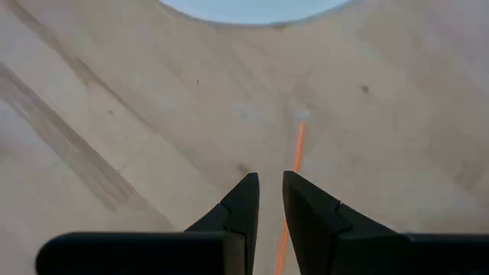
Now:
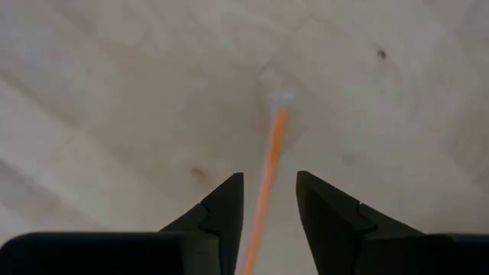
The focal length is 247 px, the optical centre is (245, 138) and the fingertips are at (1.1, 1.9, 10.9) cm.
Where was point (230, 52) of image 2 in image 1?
[267, 85]
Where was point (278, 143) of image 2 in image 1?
[300, 147]
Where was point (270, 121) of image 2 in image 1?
[295, 131]
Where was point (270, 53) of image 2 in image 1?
[293, 86]
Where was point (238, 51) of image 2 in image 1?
[272, 84]
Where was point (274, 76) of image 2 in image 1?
[296, 101]
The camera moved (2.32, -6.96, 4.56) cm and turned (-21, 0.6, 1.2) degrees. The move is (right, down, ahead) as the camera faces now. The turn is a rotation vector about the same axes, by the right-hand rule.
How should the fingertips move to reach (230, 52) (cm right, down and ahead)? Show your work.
In image 1: (267, 85)
Lens distortion: small
With the camera's turn undone = (267, 85) rotated by (21, -0.6, -1.2) degrees = (265, -24)
Parallax in y = -24 - 52 = -76 px
Pixels from centre = -24 - 138 = -162 px
Depth = (focal length · move down - pixels from centre · move ahead) / parallax = (247 · (-6.96) - (-162) · 4.56) / (-76) = (-1719.12 - (-738.72)) / (-76) = -980.4 / (-76) = 12.9 cm
Right of the camera = (x - centre x) · depth / focal length = (230 - 245) · 12.9 / 247 = -0.8 cm
Down from the camera = (y - centre y) · depth / focal length = (52 - 138) · 12.9 / 247 = -4.5 cm
From the fingertips = (right, down, depth) - fingertips = (-0.8, -4.5, 12.9) - (1.1, 1.9, 10.9) = (-1.9, -6.4, 2.0) cm
Between the fingers? no
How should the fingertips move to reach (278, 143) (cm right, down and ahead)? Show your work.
In image 1: (300, 147)
Lens distortion: small
With the camera's turn undone = (300, 147) rotated by (21, -0.6, -1.2) degrees = (300, 52)
Parallax in y = 52 - 143 = -91 px
Pixels from centre = 52 - 138 = -86 px
Depth = (focal length · move down - pixels from centre · move ahead) / parallax = (247 · (-6.96) - (-86) · 4.56) / (-91) = (-1719.12 - (-392.16)) / (-91) = -1326.96 / (-91) = 14.6 cm
Right of the camera = (x - centre x) · depth / focal length = (278 - 245) · 14.6 / 247 = 2.0 cm
Down from the camera = (y - centre y) · depth / focal length = (143 - 138) · 14.6 / 247 = 0.3 cm
From the fingertips = (right, down, depth) - fingertips = (2.0, 0.3, 14.6) - (1.1, 1.9, 10.9) = (0.9, -1.6, 3.7) cm
Between the fingers? no
